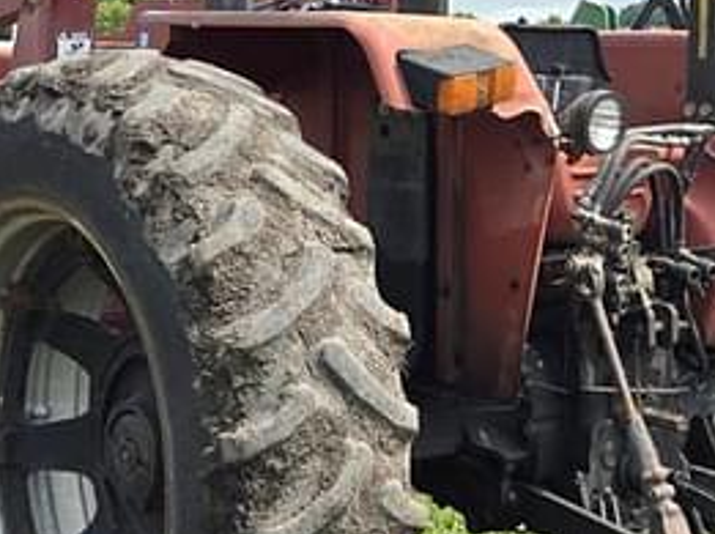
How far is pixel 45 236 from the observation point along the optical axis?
326cm

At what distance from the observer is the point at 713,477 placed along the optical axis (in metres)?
3.72

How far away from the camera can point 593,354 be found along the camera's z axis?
3.61m

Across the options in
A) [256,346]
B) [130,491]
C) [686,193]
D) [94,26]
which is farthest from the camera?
[94,26]

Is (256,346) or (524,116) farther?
(524,116)

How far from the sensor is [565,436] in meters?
3.70

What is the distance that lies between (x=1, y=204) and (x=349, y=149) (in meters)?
0.84

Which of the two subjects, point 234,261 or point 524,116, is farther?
point 524,116

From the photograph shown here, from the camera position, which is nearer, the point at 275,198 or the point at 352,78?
the point at 275,198

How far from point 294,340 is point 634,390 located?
1214mm

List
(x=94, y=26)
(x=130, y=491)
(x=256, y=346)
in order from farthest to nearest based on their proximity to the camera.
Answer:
(x=94, y=26) → (x=130, y=491) → (x=256, y=346)

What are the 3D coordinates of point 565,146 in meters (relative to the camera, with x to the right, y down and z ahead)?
(0.42, -0.25, 3.47)

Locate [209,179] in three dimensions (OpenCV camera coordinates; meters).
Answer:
(-0.24, -0.14, 2.73)

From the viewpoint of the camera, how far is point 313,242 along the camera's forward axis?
2712 mm

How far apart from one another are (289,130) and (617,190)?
927mm

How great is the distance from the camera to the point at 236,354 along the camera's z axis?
8.53 feet

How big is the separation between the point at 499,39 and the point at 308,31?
1.68 ft

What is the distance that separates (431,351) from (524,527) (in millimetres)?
491

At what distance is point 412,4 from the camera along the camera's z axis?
3500 millimetres

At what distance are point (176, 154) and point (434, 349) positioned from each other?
100 cm

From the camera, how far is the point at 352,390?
2.64 m

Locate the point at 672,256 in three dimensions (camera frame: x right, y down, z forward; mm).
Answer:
(680, -24, 3687)

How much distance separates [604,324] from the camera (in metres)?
3.40
